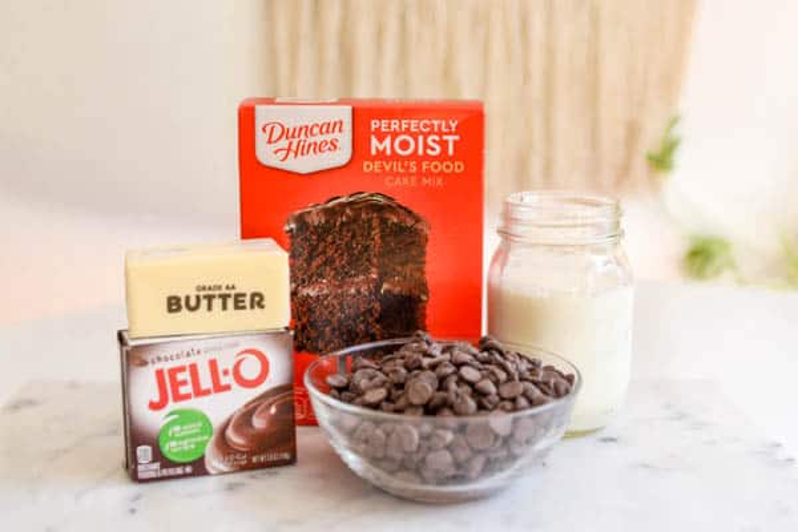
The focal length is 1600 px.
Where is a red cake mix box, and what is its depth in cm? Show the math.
Location: (369, 216)
Edge pixels: (323, 101), (411, 333)
Span in the image = sqrt((411 - 323)^2 + (333 - 101)^2) = 248 px
Physical span ≈ 14.0 cm
Depth = focal length * physical span / span in the image = 1600 * 14.0 / 248 = 90.3 cm
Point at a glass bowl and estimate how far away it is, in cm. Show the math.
Location: (435, 439)
Edge pixels: (318, 420), (549, 447)
Span in the image = sqrt((549 - 318)^2 + (447 - 420)^2) = 233 px
Physical span ≈ 11.7 cm
Depth = focal length * physical span / span in the image = 1600 * 11.7 / 233 = 80.3 cm
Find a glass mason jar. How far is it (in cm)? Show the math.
Location: (565, 293)
Edge pixels: (536, 192), (605, 423)
Span in the image = sqrt((605 - 536)^2 + (423 - 192)^2) = 241 px
Physical span ≈ 13.7 cm
Depth = focal length * physical span / span in the image = 1600 * 13.7 / 241 = 91.0 cm
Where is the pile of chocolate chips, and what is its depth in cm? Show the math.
Location: (450, 410)
Edge pixels: (330, 420), (567, 410)
Span in the image = sqrt((567 - 330)^2 + (420 - 410)^2) = 237 px
Physical span ≈ 11.9 cm
Depth = focal length * physical span / span in the image = 1600 * 11.9 / 237 = 80.3 cm
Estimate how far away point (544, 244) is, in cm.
91.3
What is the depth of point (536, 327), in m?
0.904
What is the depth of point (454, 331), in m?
0.922
